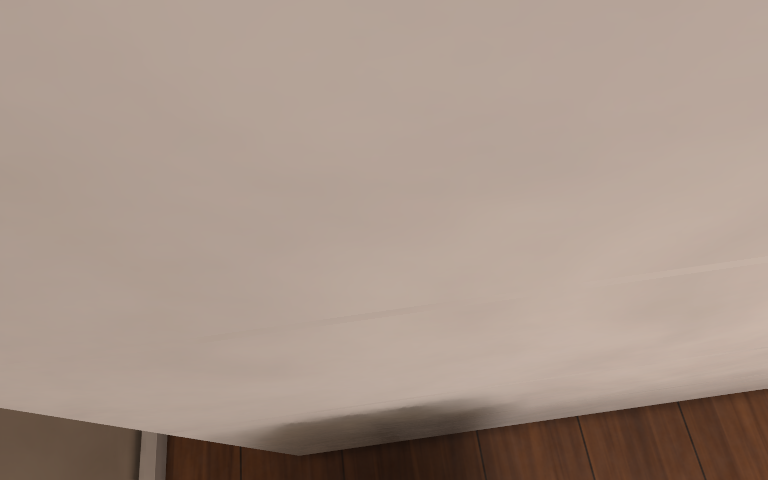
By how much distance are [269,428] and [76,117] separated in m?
0.97

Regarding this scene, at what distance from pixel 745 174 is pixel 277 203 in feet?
0.81

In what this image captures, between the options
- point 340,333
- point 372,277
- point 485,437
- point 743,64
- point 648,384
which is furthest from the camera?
point 485,437

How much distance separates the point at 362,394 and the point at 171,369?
36.1 cm

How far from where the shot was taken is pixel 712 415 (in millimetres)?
1934

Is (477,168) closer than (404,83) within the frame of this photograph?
No

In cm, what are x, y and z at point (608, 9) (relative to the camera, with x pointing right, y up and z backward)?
(6.9, 7.1, -15.8)

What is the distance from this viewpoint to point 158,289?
312 mm

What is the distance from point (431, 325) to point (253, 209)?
27.1 cm

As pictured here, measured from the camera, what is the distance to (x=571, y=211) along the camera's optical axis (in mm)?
287

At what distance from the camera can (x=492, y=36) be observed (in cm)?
16.2

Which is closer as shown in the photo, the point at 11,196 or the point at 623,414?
the point at 11,196

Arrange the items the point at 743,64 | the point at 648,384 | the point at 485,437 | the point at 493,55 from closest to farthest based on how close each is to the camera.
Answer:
the point at 493,55 < the point at 743,64 < the point at 648,384 < the point at 485,437

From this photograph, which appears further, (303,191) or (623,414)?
(623,414)

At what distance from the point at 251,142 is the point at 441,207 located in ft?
0.35

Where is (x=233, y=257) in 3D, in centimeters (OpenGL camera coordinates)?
(-8.4, -1.0, -28.4)

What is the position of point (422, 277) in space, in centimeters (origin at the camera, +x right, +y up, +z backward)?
(2.7, -2.6, -35.3)

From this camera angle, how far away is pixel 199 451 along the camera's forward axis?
198.3 cm

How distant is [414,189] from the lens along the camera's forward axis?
0.24 m

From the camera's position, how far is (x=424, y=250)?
1.019 ft

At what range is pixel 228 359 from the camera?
48.8cm

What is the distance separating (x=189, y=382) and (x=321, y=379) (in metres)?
0.16

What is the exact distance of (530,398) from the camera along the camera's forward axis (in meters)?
1.16
